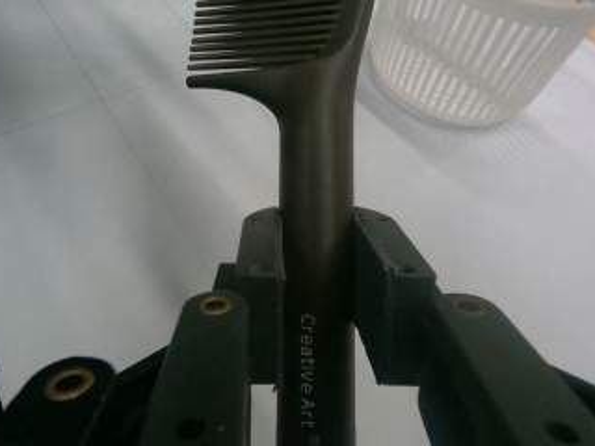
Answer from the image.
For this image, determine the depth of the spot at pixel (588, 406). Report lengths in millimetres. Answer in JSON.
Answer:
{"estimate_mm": 63}
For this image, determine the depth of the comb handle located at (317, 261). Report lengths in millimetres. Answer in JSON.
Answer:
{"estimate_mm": 87}
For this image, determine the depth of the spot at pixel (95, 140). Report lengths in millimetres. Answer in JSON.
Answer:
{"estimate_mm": 259}
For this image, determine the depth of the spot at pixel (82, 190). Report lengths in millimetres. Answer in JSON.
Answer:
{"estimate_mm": 236}
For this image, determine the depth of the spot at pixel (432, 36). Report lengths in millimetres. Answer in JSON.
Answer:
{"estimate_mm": 252}
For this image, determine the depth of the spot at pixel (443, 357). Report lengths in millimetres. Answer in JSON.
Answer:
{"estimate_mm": 64}
